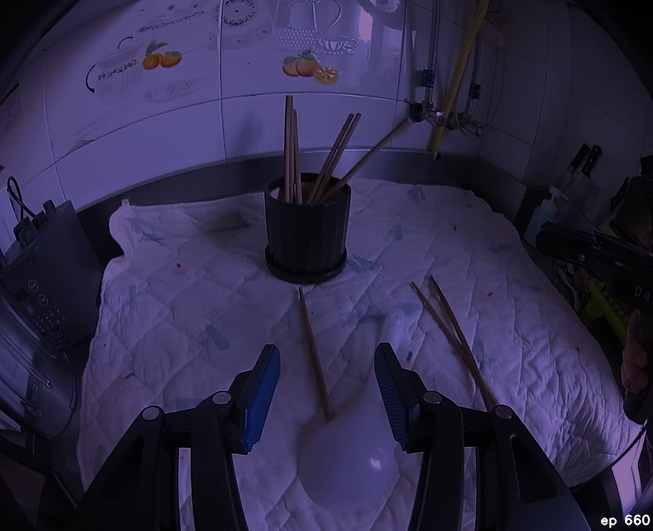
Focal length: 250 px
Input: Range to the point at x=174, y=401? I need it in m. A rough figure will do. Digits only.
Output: 0.19
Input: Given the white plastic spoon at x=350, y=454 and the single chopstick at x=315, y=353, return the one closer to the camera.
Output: white plastic spoon
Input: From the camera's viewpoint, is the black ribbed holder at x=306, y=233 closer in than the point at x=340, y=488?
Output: No
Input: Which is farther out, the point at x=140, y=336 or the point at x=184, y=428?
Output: point at x=140, y=336
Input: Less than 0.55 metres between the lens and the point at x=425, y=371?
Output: Yes
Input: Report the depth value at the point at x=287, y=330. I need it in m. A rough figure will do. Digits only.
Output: 0.26
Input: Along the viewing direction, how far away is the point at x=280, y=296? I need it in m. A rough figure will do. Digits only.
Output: 0.30
